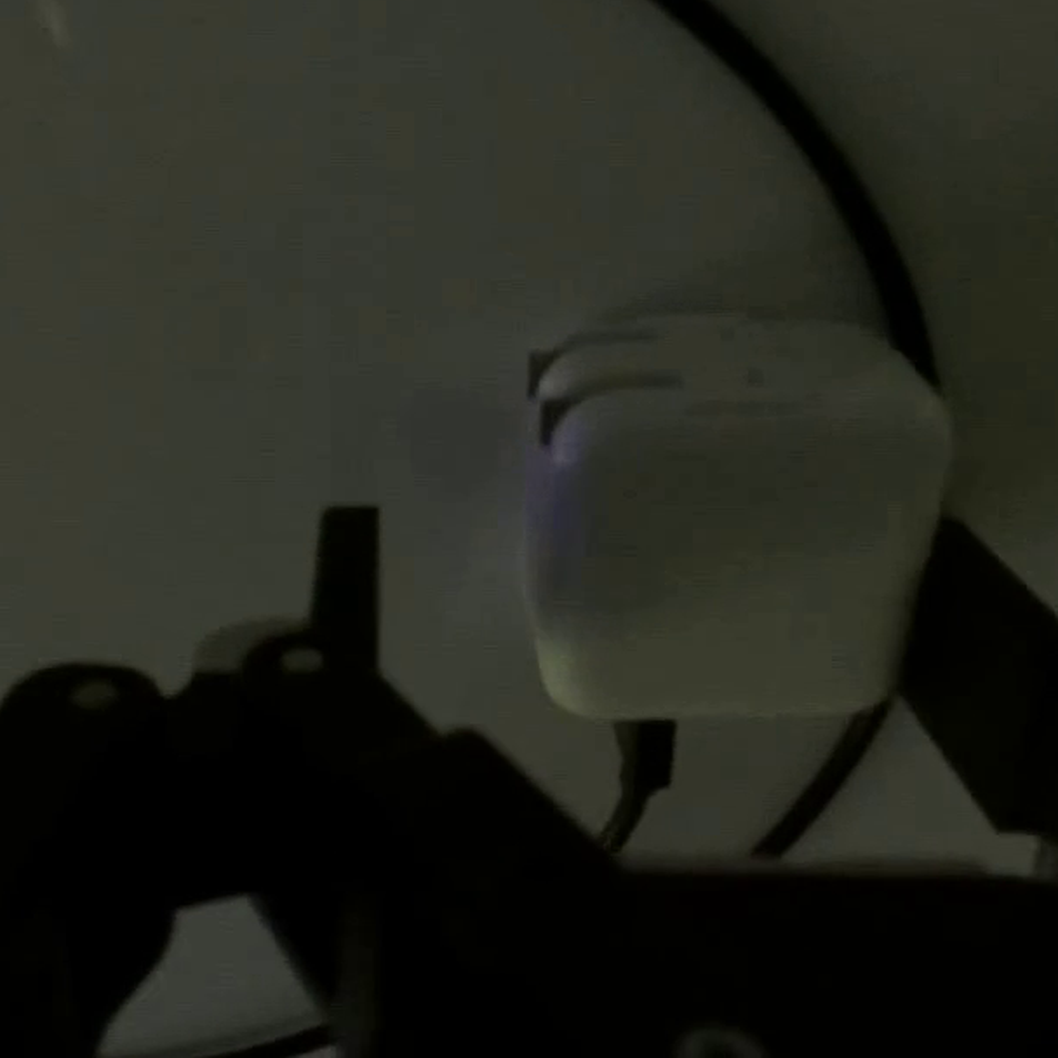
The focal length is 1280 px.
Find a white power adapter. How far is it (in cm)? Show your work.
Position in the image: (735, 428)
Endpoints: (526, 517), (937, 517)
Apparent size = 937 − 526 = 411 px
True size ≈ 4.8 cm
Distance from the camera = focal length × true size / apparent size = 1280 × 4.8 / 411 = 14.9 cm
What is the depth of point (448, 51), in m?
0.151
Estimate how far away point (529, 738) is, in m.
0.200
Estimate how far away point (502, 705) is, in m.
0.196
